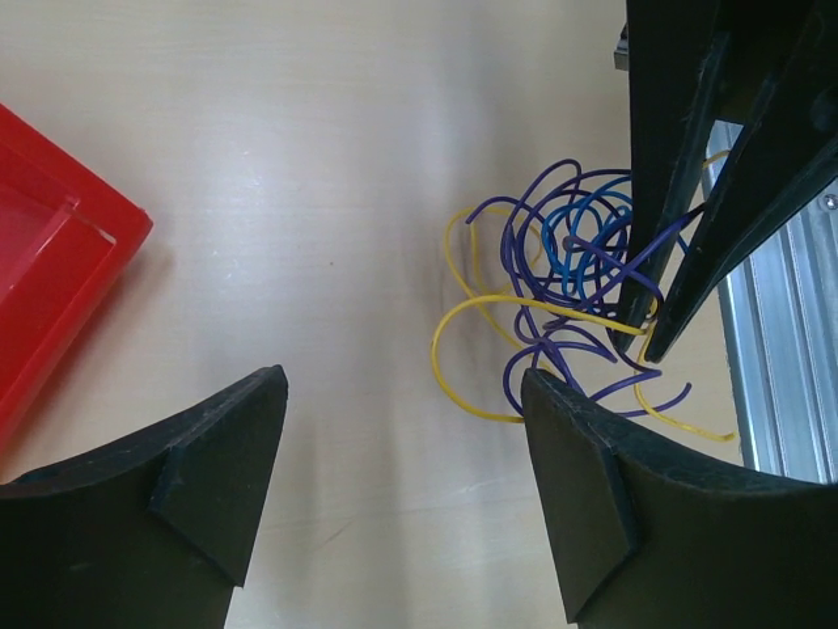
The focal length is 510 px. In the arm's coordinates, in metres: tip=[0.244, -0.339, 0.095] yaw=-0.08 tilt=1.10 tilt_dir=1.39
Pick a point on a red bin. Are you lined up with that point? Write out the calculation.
Red bin: at (53, 262)
Spot straight below the gripper: (376, 395)
Offset right in the image: about -0.117 m
Offset up in the image: about 0.043 m
Image right, in the arm's axes = (cos(yaw), sin(yaw)) = (cos(-0.08), sin(-0.08)) = (0.997, -0.080)
Image up, in the arm's axes = (-sin(yaw), cos(yaw)) = (0.080, 0.997)
Move = offset right * image right + offset up * image up = -0.117 * (0.997, -0.080) + 0.043 * (0.080, 0.997) = (-0.113, 0.052) m
Goal = tip + move = (0.244, -0.339) + (-0.113, 0.052) = (0.131, -0.287) m
Length of the move = sqrt((-0.113)^2 + 0.052^2) = 0.124 m
Lined up (within 0.02 m)? 0.124 >= 0.02, so no
